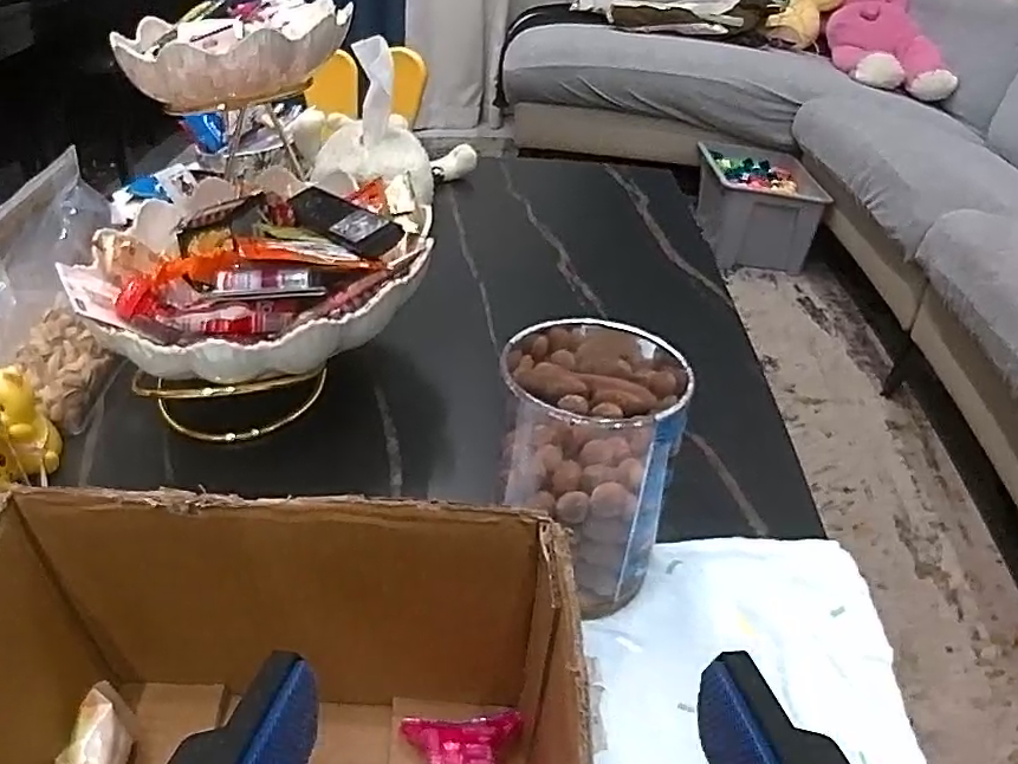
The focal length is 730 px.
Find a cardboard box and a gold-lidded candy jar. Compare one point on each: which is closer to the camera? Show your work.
Cardboard box: at (409, 604), depth ~ 30.0 cm
Gold-lidded candy jar: at (600, 392), depth ~ 38.7 cm
Comparison: 30.0 < 38.7
Answer: cardboard box
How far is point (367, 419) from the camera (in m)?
0.544
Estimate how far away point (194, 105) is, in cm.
46.9
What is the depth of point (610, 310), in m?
0.674
